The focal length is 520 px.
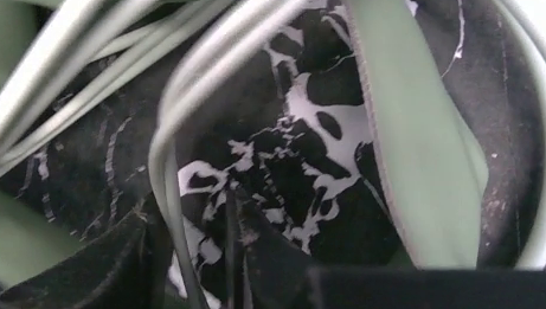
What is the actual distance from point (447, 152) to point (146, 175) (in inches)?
4.00

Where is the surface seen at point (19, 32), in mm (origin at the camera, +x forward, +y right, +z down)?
(142, -74, -36)

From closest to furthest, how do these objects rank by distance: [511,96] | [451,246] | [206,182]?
[451,246] → [511,96] → [206,182]

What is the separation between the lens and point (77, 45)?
0.266 feet

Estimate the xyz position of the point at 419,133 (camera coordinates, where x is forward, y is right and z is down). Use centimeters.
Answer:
(10.2, 2.8, -0.4)

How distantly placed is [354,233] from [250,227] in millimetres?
58

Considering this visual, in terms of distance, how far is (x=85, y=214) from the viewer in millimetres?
181

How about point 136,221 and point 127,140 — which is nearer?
point 136,221

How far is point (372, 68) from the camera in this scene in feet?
0.316

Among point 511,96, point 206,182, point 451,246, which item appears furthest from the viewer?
point 206,182

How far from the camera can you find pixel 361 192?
15.5 centimetres

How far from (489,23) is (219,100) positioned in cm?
7.7

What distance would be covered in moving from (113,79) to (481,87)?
10.5 cm

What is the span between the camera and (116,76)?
154 mm

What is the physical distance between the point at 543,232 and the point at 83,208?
144mm

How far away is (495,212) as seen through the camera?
148 millimetres

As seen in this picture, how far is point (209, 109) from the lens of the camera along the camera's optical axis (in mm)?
160

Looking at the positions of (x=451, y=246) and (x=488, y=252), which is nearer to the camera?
(x=451, y=246)

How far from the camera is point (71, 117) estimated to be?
0.163 m

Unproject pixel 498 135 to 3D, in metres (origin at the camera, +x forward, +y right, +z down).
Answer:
(0.142, 0.059, -0.005)

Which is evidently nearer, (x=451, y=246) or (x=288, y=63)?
(x=451, y=246)

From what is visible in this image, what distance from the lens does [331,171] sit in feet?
0.511

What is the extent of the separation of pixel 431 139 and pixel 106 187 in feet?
0.381
